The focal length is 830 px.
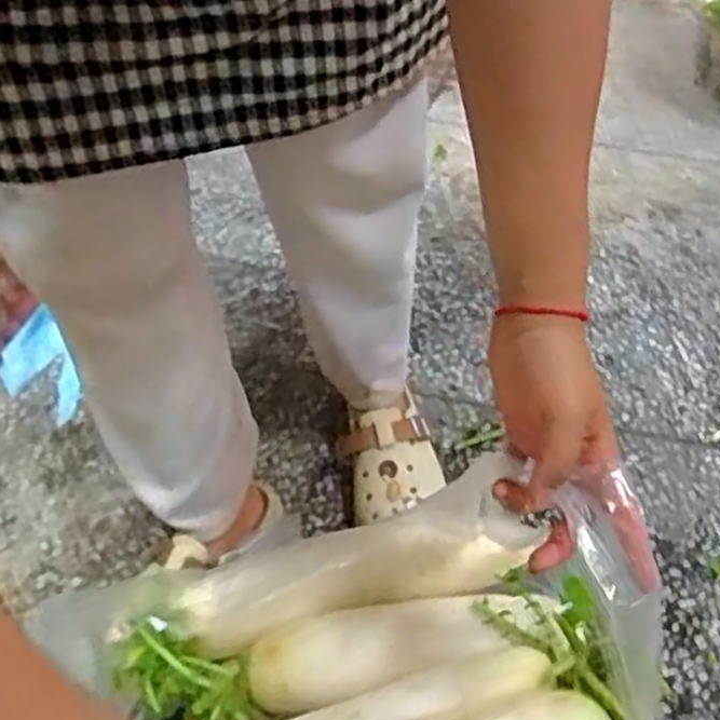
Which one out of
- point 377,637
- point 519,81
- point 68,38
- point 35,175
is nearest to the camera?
point 519,81

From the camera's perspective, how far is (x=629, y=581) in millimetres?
428

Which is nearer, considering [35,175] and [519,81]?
[519,81]

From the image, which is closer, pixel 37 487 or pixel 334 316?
pixel 334 316

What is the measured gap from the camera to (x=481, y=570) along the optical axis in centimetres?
66.5

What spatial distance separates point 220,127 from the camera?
577 mm

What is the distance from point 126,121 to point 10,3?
0.093 m

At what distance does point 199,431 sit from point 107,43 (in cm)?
35.7

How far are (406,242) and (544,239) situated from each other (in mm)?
338

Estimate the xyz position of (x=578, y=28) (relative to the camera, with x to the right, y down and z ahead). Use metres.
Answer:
(0.108, -0.165, 0.395)

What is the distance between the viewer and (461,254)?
1.219 meters

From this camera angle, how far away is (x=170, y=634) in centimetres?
68.6

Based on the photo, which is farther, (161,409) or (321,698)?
(161,409)

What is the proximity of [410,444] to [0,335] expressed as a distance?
55.2cm

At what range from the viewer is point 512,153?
16.73 inches

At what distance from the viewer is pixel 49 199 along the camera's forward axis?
0.575m

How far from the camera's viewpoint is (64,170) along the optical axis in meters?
0.560

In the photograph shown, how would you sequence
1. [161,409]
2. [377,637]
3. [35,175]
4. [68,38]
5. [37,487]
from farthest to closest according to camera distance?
[37,487]
[161,409]
[377,637]
[35,175]
[68,38]

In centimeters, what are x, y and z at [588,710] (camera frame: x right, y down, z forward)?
(15.4, 23.5, 55.1)

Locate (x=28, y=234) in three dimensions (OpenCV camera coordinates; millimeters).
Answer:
(-218, -85, 586)

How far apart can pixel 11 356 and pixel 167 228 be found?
57.6cm

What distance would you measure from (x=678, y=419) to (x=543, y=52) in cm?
71.1

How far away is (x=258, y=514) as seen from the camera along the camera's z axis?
0.937m
